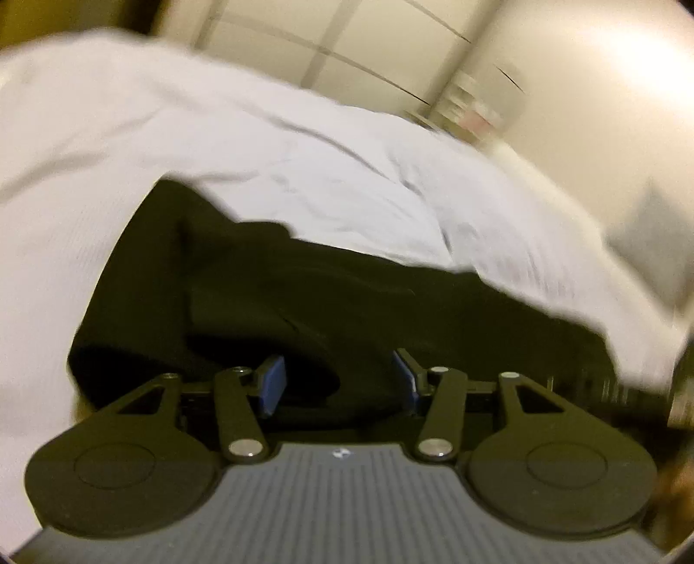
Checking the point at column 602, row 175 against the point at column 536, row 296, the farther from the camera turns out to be the point at column 602, row 175.
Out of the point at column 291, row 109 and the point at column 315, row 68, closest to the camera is the point at column 291, row 109.
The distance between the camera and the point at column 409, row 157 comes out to 79.4 centimetres.
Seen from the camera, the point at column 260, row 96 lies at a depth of 67.1 centimetres.
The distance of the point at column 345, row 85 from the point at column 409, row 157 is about 118.0 centimetres.
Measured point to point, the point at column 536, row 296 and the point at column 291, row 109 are 68.5 centimetres apart.
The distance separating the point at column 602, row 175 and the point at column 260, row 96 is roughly 146.5 centimetres.
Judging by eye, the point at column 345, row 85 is 162.7 centimetres from the camera.
